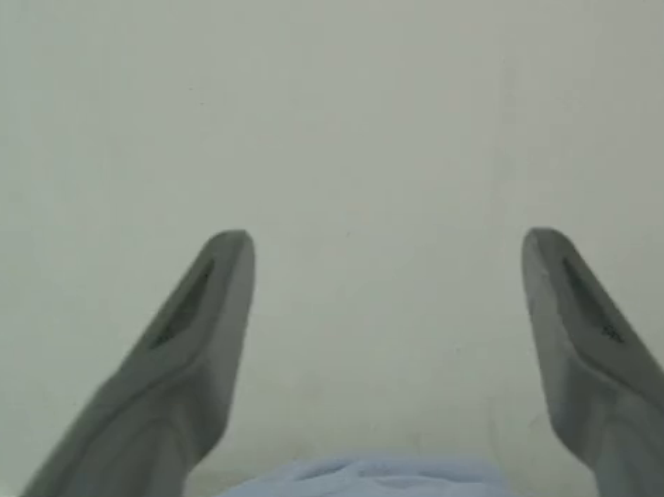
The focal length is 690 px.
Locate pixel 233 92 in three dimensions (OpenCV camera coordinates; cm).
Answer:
(-6.9, -10.9, 48.6)

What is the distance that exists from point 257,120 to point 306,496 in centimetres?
26.3

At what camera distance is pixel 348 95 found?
1.506ft

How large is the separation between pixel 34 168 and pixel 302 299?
235mm

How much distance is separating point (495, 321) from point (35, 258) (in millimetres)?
376

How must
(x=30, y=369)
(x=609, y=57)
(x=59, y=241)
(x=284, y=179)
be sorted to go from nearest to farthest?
(x=609, y=57) → (x=284, y=179) → (x=59, y=241) → (x=30, y=369)

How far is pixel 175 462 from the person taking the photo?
7.9cm

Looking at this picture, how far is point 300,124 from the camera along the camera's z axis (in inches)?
18.87

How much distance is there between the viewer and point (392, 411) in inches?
21.79

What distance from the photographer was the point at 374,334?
0.53m

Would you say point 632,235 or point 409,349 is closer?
point 632,235

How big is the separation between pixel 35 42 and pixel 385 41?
26.7 centimetres

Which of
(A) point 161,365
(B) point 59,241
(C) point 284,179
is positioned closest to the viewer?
(A) point 161,365

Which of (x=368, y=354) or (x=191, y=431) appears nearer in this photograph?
(x=191, y=431)

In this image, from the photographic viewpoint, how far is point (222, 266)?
0.322ft

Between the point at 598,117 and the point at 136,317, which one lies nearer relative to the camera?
the point at 598,117

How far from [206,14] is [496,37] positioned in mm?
198

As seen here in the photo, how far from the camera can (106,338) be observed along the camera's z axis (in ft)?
2.02

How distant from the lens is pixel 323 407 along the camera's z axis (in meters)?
0.57

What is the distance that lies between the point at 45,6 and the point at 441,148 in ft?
1.00

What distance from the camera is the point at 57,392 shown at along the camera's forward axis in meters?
0.66

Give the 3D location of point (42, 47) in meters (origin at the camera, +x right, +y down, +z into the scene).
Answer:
(-0.213, -0.149, 0.520)

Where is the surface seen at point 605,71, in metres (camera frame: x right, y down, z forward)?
(0.166, -0.107, 0.398)
